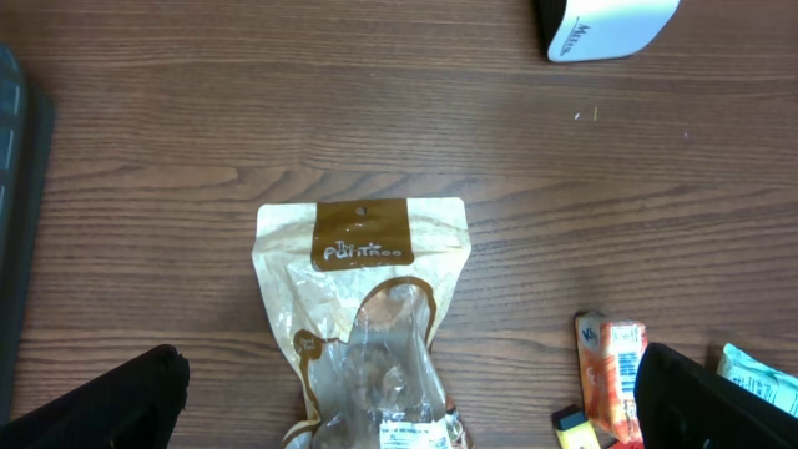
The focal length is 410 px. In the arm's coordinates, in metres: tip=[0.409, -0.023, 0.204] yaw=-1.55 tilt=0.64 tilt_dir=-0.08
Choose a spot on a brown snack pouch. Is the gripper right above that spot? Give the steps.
Brown snack pouch: at (358, 261)
Spot straight below the gripper: (376, 322)
Offset right in the picture ≈ -0.013 m
Offset up in the picture ≈ 0.041 m
Picture right, in the arm's axes = (cos(yaw), sin(yaw)) = (cos(-1.55), sin(-1.55)) = (0.021, -1.000)
Picture up, in the arm's axes = (-sin(yaw), cos(yaw)) = (1.000, 0.021)
Move = offset right × picture right + offset up × picture up = -0.013 × (0.021, -1.000) + 0.041 × (1.000, 0.021) = (0.041, 0.014) m
Goal = tip + move = (0.409, -0.023) + (0.041, 0.014) = (0.450, -0.009) m
Length of the move = √(0.041² + 0.014²) = 0.043 m
Lined up (within 0.02 m)? 0.043 ≥ 0.02, so no
